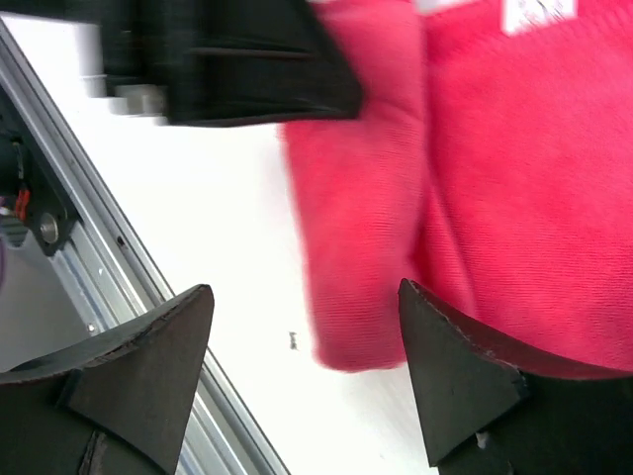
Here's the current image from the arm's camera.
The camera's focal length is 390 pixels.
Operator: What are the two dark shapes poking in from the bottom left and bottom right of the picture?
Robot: The gripper's fingers
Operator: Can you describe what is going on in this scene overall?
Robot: A wrist or gripper camera looks down at a bright pinkish-red piece of fabric lying on a white surface. Two dark gripper fingers come in from the bottom, and another black mechanical part reaches in from the top. A silvery metal rail runs diagonally along the left side.
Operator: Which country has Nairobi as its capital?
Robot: Kenya
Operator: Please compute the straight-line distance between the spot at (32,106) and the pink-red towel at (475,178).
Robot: 43.1 centimetres
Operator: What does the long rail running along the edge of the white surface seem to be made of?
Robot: Metal, probably aluminum
